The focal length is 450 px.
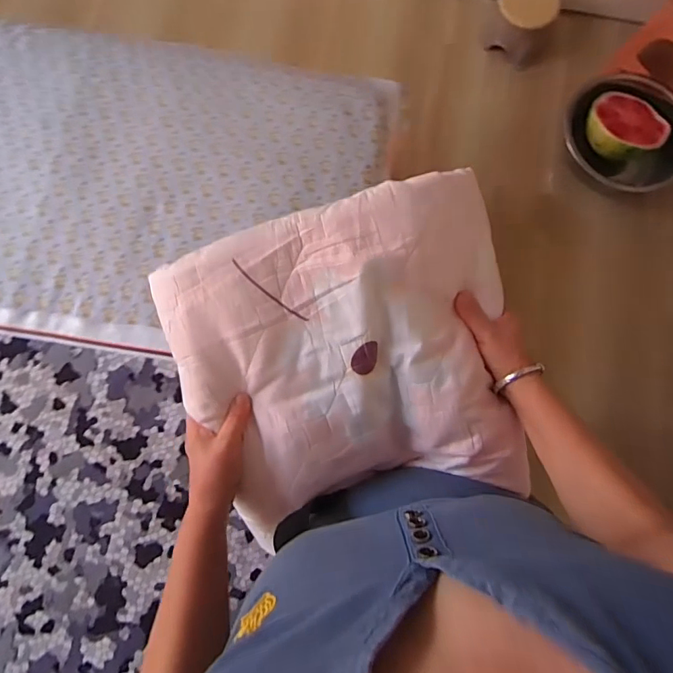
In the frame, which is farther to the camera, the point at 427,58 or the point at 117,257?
the point at 427,58

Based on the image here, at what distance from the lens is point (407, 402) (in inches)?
18.71

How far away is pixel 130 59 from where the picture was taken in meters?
0.927

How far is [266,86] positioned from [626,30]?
1.391 meters

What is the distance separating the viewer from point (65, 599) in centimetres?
76.5

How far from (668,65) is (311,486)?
1871mm

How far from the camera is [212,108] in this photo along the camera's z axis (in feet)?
3.009

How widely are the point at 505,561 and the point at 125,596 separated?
2.461 feet

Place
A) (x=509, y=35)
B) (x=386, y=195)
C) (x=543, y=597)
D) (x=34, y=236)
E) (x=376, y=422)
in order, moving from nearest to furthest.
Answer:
(x=543, y=597)
(x=386, y=195)
(x=376, y=422)
(x=34, y=236)
(x=509, y=35)

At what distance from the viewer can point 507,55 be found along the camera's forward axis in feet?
5.331

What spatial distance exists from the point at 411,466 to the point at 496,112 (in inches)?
65.68

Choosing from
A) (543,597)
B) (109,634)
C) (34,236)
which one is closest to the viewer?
(543,597)

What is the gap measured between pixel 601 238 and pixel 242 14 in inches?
62.02

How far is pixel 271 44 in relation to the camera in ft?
5.669

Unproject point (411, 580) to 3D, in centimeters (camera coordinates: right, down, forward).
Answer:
(4.1, 13.3, 24.8)

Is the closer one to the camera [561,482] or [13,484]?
[561,482]

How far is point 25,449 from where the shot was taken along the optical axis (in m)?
0.800

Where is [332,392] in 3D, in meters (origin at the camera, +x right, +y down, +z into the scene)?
(-0.004, 0.058, 0.466)

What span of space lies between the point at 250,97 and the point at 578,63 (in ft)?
4.599

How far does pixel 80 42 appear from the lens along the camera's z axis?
3.078 ft

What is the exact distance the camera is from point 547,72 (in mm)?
1730

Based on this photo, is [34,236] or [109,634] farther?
[34,236]

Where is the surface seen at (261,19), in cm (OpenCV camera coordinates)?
(-28.7, -120.9, 173.3)
